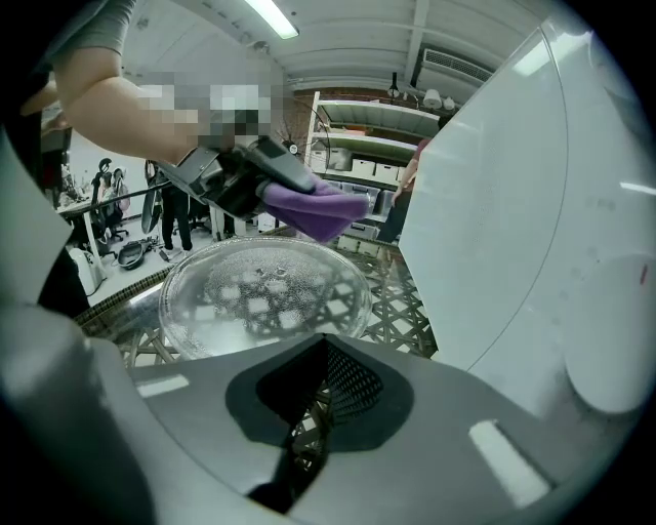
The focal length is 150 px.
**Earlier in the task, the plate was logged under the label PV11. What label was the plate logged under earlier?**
It was logged under the label PV11.

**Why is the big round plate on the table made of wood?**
It isn't wood; the round plate is clear and see-through.

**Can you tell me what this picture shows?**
A wide fisheye view shows a gripper device holding a purple cloth over a clear round plate on a patterned surface, in a busy workroom.

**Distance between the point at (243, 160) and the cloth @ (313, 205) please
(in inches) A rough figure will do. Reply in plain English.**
Between the point at (243, 160) and the cloth @ (313, 205), the distance is 4 inches.

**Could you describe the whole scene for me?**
In the foreground, grey gripper parts frame a clear round plate with droplet-like specks resting on a patterned surface, while a person's arm is beside another device that holds a purple cloth. A large glossy white panel fills the right side. Behind are shelves with white bins, other people, and a bright room with ceiling lights.

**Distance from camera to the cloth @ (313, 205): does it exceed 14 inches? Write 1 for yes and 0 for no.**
0

